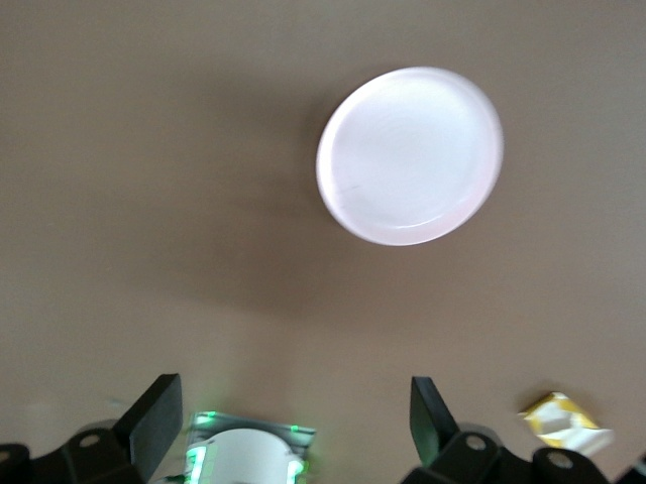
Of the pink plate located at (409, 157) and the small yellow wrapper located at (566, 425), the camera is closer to the pink plate.
